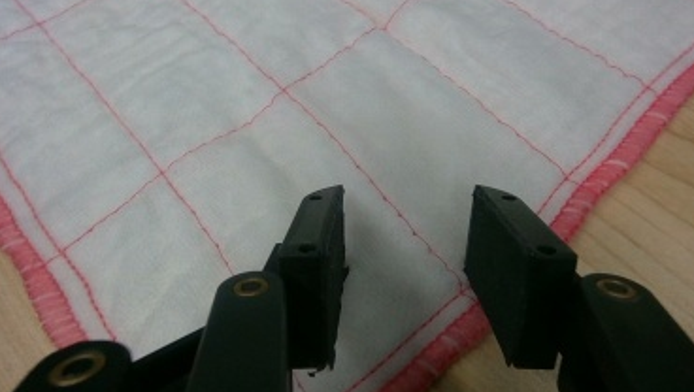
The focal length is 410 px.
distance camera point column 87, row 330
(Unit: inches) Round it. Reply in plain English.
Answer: The z-distance from the camera to point column 87, row 330 is 4 inches.
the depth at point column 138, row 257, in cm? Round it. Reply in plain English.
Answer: Point column 138, row 257 lies at roughly 12 centimeters from the camera.
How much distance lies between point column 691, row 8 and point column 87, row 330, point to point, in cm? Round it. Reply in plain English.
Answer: Between point column 691, row 8 and point column 87, row 330, the distance is 23 centimeters.
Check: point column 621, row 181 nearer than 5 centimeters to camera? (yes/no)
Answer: no
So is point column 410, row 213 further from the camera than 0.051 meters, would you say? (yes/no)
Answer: yes
